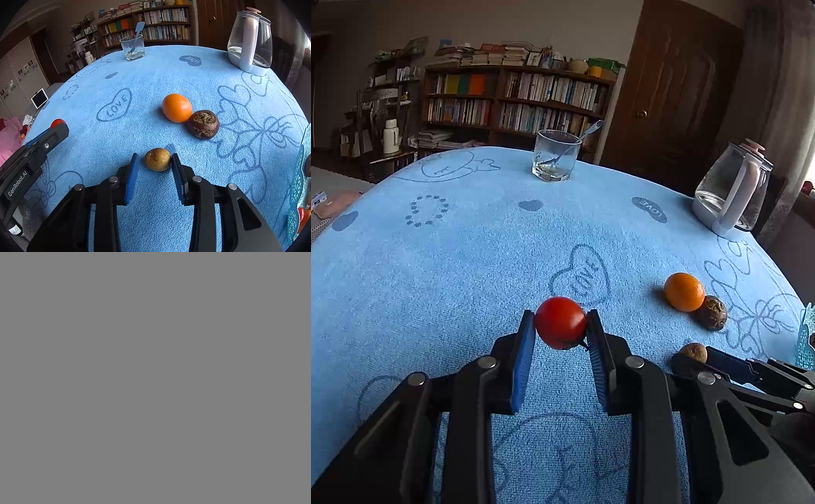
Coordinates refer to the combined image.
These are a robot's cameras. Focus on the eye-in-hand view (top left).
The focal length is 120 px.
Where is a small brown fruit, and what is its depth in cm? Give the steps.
Location: (158, 159)
Endpoints: (144, 159), (170, 159)
Span in pixels = 170 - 144 = 26 px
Actual span: about 2.6 cm
Depth = focal length * actual span / span in pixels = 120 * 2.6 / 26 = 12.0 cm
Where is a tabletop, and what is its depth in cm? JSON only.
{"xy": [136, 120], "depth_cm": 17.2}
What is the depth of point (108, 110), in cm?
19.3
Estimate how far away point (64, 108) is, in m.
0.219
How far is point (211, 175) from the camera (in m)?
0.110
